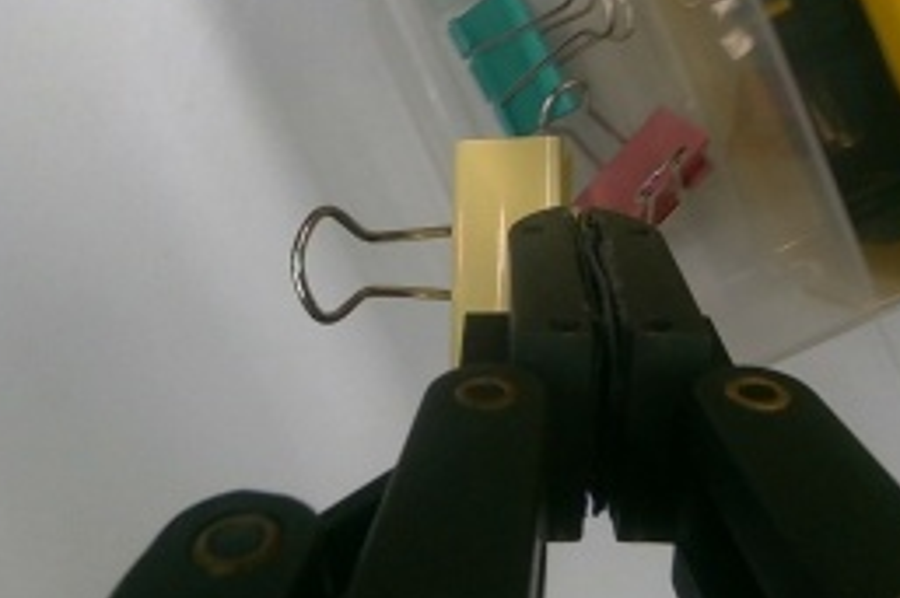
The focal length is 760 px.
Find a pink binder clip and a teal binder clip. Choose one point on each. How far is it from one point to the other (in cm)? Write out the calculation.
Pink binder clip: pixel (660, 166), depth ≈ 22.1 cm
Teal binder clip: pixel (499, 33), depth ≈ 22.4 cm
Offset across the image ≈ 6.1 cm
Depth offset = 22.4 − 22.1 = 0.3 cm
Distance = √(offset across the image² + depth offset²) = √(6.1² + 0.3²) = 6.1 cm
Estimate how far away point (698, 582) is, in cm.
7.6
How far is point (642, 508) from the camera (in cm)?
8.5
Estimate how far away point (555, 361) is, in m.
0.08
